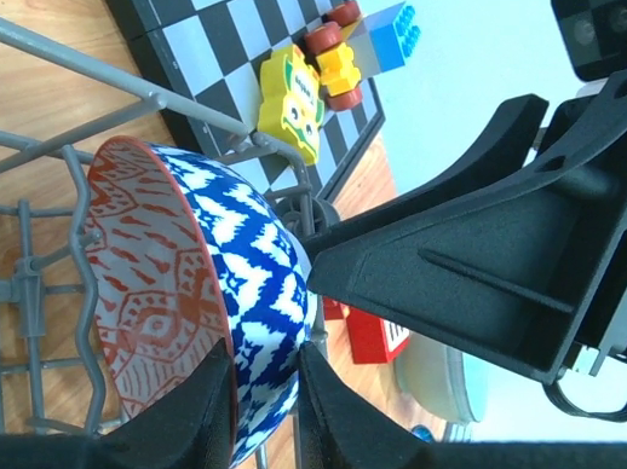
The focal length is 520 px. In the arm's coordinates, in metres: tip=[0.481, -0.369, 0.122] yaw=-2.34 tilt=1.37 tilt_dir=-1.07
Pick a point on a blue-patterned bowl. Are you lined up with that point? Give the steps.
Blue-patterned bowl: pixel (170, 313)
Spot straight below the gripper: (50, 373)
Offset right in the picture ≈ 0.009 m
Offset up in the picture ≈ 0.020 m
Picture right, in the arm's axes = (cos(yaw), sin(yaw)) = (cos(-2.34), sin(-2.34)) = (-0.696, -0.718)
Picture up, in the arm's axes = (-sin(yaw), cos(yaw)) = (0.718, -0.696)
Move = offset right × picture right + offset up × picture up = 0.009 × (-0.696, -0.718) + 0.020 × (0.718, -0.696) = (0.008, -0.020) m
Target = tip + move = (0.481, -0.369) + (0.008, -0.020) = (0.489, -0.389) m
Distance to move = √(0.008² + (-0.020)²) = 0.022 m
Lined up (within 0.02 m)? 0.022 ≥ 0.02, so no
